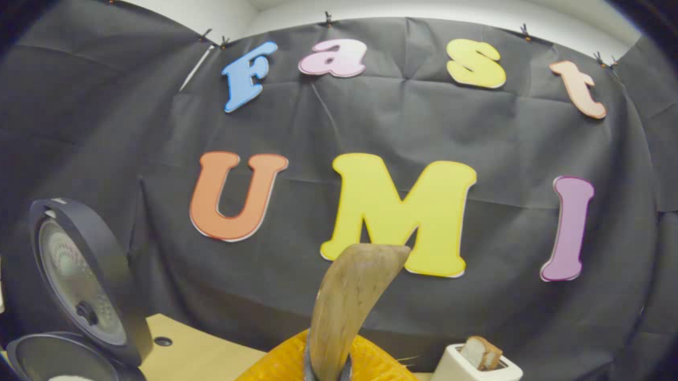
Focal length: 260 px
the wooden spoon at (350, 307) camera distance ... 8.7 centimeters
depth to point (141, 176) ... 79.8 centimeters
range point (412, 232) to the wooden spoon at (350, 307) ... 54.7 centimeters
